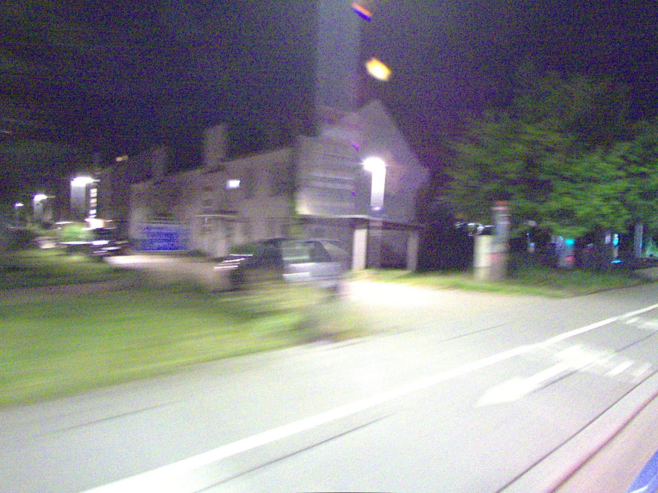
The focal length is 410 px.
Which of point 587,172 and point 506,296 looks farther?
point 587,172

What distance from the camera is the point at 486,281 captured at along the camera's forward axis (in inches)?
459

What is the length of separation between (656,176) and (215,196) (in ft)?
73.5

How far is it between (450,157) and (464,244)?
1262cm

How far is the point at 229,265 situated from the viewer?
415 inches

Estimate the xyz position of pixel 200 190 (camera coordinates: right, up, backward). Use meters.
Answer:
(-9.07, 3.84, -29.21)

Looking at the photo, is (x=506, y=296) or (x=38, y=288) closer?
(x=506, y=296)

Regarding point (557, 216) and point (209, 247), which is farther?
point (209, 247)

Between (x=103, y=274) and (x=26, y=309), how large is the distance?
778cm

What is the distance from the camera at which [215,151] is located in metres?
26.8

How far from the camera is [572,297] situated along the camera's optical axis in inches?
380

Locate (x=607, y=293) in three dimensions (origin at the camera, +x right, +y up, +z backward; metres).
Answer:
(7.41, -1.22, -10.54)

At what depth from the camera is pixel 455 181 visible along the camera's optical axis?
543 inches

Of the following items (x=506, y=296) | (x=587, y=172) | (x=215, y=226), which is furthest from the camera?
(x=215, y=226)

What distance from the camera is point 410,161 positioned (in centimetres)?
2479

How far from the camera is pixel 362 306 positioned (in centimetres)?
834

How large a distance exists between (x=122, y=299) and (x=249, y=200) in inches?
619

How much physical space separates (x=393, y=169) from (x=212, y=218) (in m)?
11.7

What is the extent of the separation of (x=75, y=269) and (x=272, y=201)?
9577 mm

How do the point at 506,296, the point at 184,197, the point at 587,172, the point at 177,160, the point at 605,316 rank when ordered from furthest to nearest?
the point at 177,160 → the point at 184,197 → the point at 587,172 → the point at 506,296 → the point at 605,316

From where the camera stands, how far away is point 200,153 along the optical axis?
35844 mm

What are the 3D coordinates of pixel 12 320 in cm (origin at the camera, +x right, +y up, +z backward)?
(-448, -100, -601)

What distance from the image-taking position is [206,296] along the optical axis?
9087 mm
